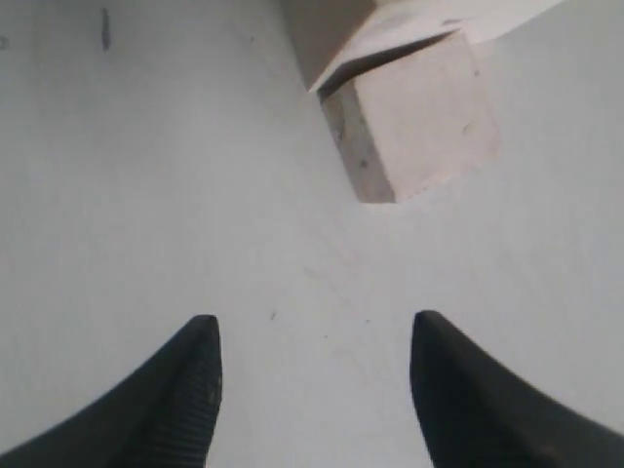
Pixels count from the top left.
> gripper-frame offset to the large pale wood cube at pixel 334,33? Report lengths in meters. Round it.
Go 0.01 metres right, 0.07 metres up and 0.04 metres forward.
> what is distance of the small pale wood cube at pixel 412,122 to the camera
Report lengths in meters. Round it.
Around 0.14 metres.
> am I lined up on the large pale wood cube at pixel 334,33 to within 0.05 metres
no
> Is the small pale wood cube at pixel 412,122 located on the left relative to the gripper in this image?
no
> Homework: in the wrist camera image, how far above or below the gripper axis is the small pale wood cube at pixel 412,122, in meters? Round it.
Offset is 0.05 metres up.
